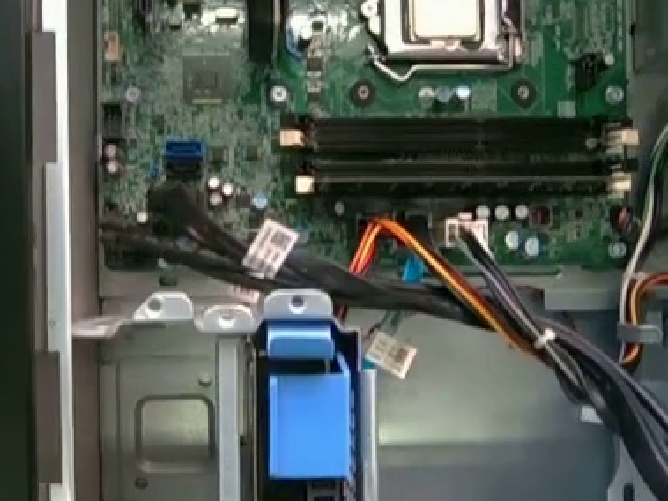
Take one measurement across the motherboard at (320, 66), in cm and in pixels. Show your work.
Real size ≈ 24.4 cm
Endpoints: (101, 66), (626, 66)
Apparent size = 626 − 101 = 525 px
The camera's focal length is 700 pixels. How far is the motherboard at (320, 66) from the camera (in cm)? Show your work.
Distance from the camera = focal length × real size / apparent size = 700 × 24.4 / 525 = 32.5 cm
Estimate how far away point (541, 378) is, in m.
0.340
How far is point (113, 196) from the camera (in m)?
0.313
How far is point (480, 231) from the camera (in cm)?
29.4
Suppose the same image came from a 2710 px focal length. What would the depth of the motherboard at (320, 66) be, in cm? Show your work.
Distance from the camera = focal length × real size / apparent size = 2710 × 24.4 / 525 = 126.0 cm
